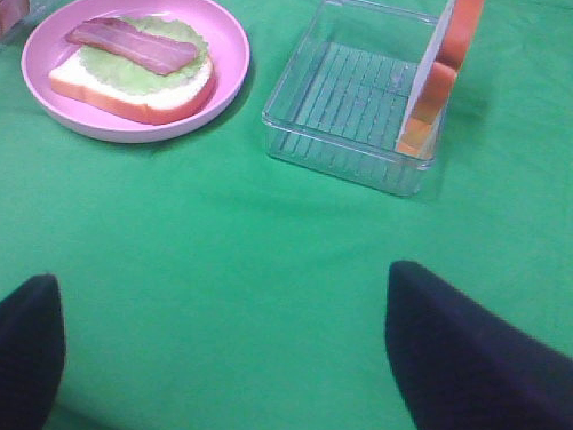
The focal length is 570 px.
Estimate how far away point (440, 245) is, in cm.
41.9
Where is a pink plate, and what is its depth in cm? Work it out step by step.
Position in the image: (47, 48)
Edges: (22, 64), (247, 64)
Size in pixels = 247 - 22 = 225 px
Real size ~ 20.1 cm
Distance from the camera = focal length * real size / size in pixels = 570 * 20.1 / 225 = 50.9 cm
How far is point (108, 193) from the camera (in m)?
0.450
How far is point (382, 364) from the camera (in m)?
0.362
